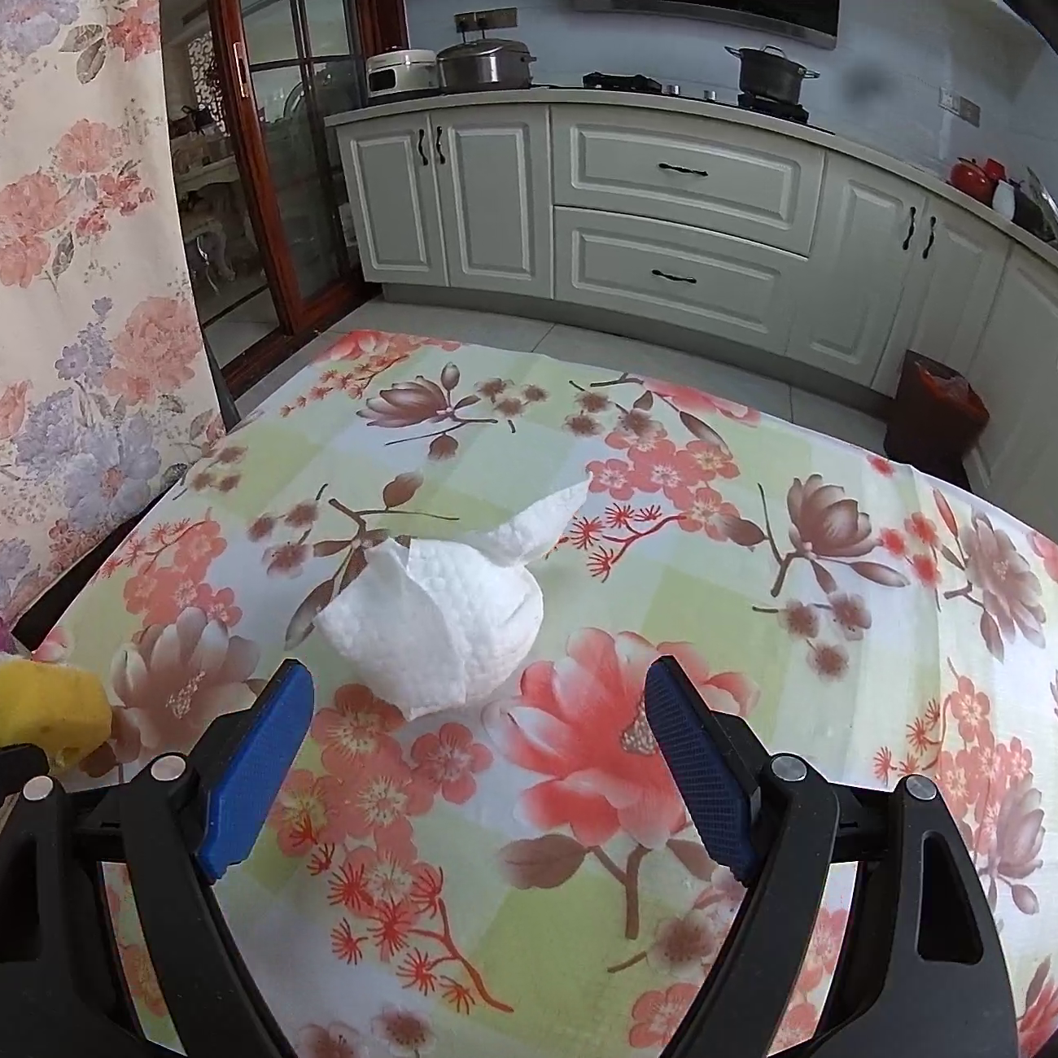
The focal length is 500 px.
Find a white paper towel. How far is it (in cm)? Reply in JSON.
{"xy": [437, 622], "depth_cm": 12.3}
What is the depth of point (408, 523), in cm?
20.5
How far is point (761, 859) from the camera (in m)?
0.055
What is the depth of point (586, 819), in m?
0.126
